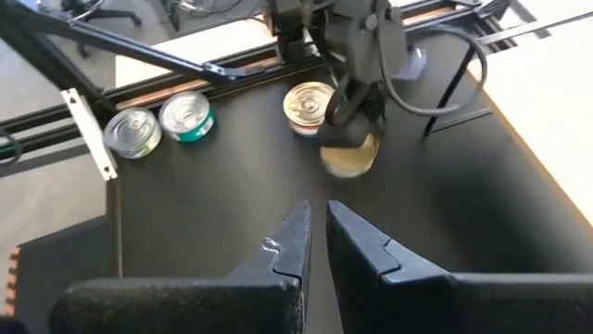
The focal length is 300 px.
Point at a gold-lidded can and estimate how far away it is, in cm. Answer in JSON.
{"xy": [346, 161], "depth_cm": 46.3}
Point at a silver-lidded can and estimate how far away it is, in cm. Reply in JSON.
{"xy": [132, 134], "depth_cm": 50.4}
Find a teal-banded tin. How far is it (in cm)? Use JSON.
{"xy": [186, 115], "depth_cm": 51.0}
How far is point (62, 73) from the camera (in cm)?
43.8
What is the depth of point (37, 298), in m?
1.20
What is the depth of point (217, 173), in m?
0.49
